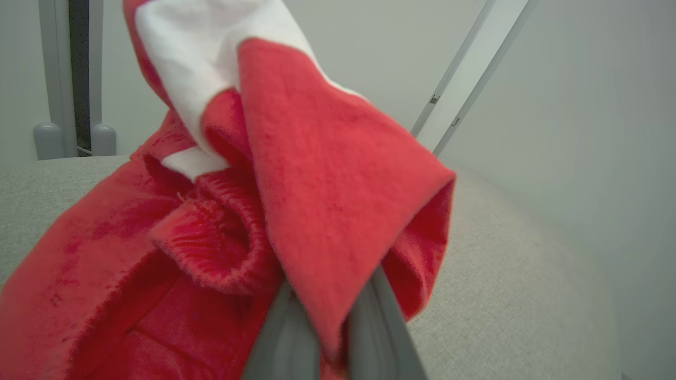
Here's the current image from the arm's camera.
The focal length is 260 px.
Relative to the camera, point [345, 55] sits at a depth of 68.5cm.
A string stretched from point [592, 284] to point [71, 73] would measure 96.0cm.
Of point [537, 271] and point [544, 228], the camera is closer to point [537, 271].
